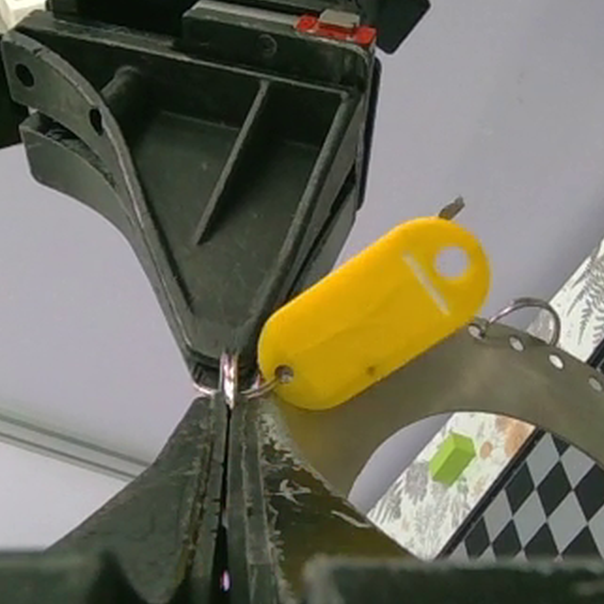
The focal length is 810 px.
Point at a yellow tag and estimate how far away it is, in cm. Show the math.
Location: (399, 296)
Edges: (286, 368), (478, 246)
Size in pixels = sqrt((478 - 286)^2 + (368 - 246)^2) = 227 px
Actual size ≈ 4.1 cm
Distance = focal length * actual size / size in pixels = 810 * 4.1 / 227 = 14.6 cm
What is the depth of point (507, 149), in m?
0.720
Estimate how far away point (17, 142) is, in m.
0.270
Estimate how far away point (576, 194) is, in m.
0.740
